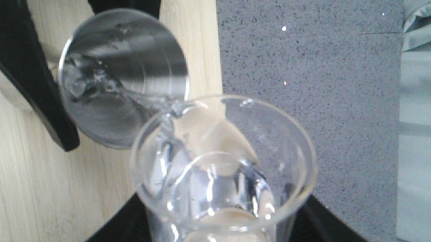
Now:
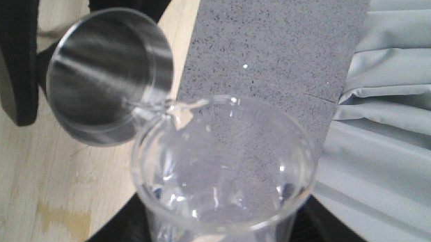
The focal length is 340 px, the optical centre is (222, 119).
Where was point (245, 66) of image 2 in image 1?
[284, 28]
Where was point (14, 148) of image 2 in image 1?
[93, 174]
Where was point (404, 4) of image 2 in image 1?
out of view
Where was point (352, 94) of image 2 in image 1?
[416, 17]
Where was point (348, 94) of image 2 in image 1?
[412, 18]
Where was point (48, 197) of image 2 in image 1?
hidden
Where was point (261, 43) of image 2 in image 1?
out of view
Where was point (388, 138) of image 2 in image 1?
out of view
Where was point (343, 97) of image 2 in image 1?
[407, 23]
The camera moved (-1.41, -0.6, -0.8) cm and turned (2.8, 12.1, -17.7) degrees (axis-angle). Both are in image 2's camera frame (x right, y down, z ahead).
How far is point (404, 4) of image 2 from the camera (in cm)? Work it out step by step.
Match in image 1: out of view, so can't triangulate
Estimated depth ≈ 49.0 cm
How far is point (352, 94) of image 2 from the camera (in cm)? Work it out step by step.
Match in image 1: (416, 17)
Lens distortion: small
Corrected for the turn = (416, 17) rotated by (-2.8, -12.1, 17.7) degrees = (346, 90)
Shift in x = 346 − 352 = -6 px, too small to triangulate
Estimated depth ≈ 52.9 cm
